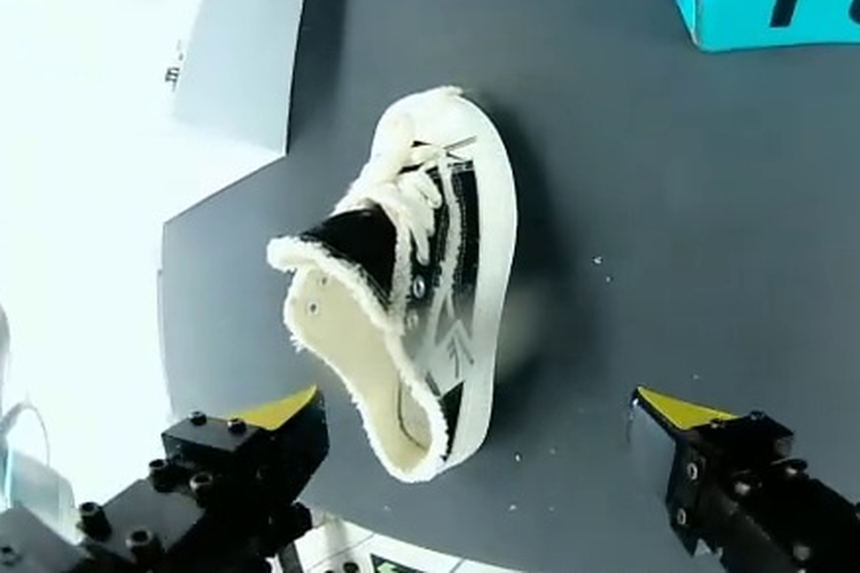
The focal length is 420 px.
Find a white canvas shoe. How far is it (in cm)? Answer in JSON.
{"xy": [409, 277], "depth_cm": 19.4}
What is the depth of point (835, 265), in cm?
17.7
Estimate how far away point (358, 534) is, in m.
1.279
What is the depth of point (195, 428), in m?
0.068
